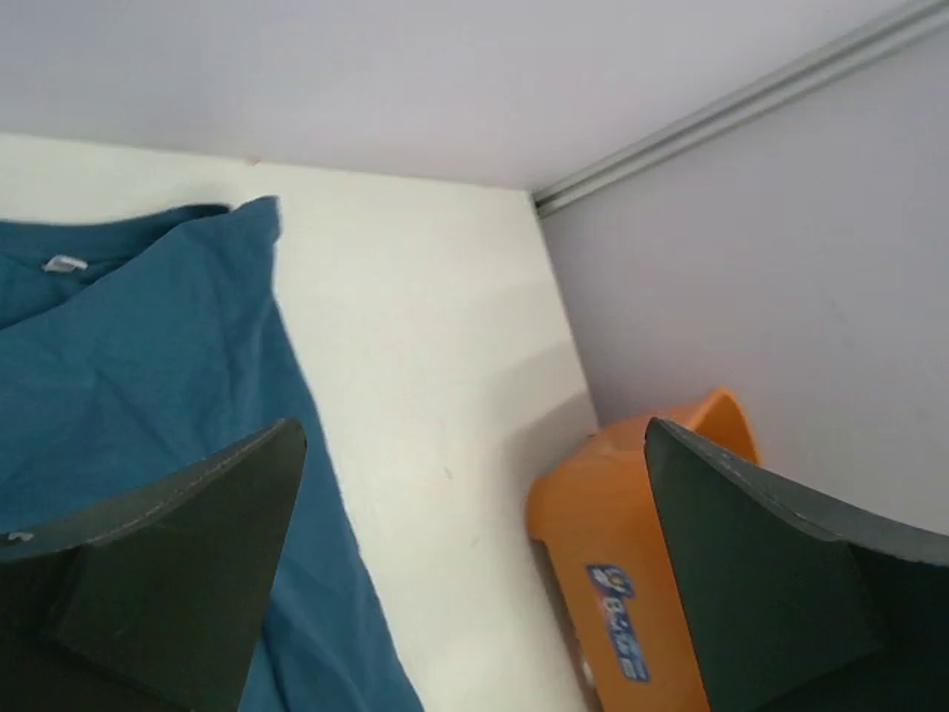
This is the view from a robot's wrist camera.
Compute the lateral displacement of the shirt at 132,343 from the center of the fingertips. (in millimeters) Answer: Left: 190 millimeters
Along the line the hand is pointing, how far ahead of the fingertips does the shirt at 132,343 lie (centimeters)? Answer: 14.5 centimeters
